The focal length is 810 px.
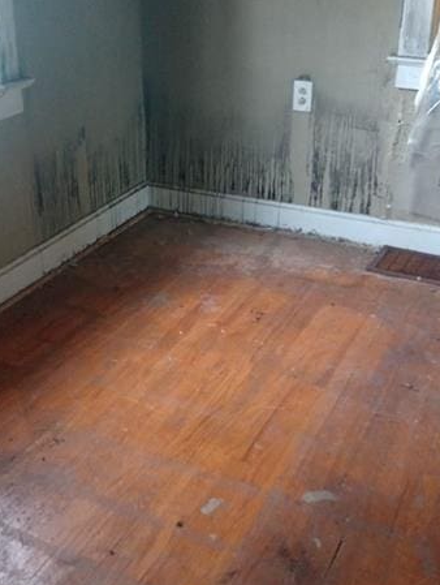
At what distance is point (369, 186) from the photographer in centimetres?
312

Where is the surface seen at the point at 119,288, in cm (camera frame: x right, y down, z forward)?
(-36, -1, 286)

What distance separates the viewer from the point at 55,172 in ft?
9.46

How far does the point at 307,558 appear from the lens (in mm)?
1721

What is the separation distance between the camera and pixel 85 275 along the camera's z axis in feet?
9.67

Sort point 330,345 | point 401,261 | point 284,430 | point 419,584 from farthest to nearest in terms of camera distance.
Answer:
point 401,261 → point 330,345 → point 284,430 → point 419,584

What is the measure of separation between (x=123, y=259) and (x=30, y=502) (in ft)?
4.44

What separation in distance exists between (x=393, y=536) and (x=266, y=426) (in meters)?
0.46

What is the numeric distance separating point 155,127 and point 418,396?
5.56ft

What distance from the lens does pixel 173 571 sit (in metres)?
1.68

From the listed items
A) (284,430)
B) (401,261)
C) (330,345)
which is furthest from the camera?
(401,261)

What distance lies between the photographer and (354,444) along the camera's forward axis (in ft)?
6.79

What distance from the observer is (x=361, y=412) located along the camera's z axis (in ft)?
7.21

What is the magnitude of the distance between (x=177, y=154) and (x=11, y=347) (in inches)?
49.9

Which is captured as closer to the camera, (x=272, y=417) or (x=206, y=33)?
(x=272, y=417)

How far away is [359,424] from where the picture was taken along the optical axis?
2150mm

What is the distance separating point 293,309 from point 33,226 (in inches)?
37.3

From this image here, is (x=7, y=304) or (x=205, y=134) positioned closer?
(x=7, y=304)

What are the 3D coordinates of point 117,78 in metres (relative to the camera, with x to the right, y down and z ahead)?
(-0.40, -0.83, 3.14)

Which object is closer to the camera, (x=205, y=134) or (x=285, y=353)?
(x=285, y=353)

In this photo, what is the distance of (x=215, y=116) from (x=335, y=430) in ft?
5.20

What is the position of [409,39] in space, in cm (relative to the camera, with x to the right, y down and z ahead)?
(65, -87, 281)

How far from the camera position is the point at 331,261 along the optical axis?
3.08m
